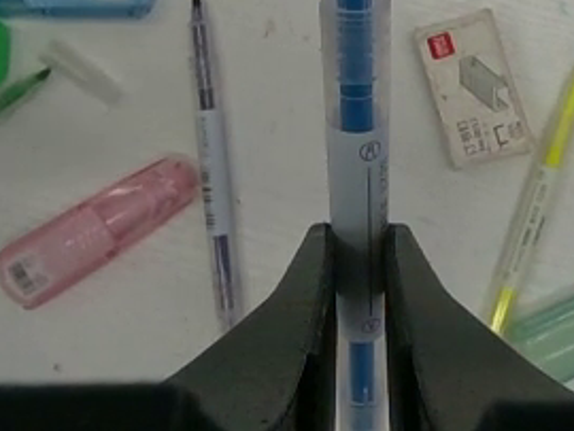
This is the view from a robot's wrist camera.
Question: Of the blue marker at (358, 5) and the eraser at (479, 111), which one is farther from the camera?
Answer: the eraser

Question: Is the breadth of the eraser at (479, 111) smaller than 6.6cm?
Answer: yes

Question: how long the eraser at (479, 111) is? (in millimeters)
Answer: 52mm

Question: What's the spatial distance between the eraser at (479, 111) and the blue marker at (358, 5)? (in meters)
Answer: 0.191m

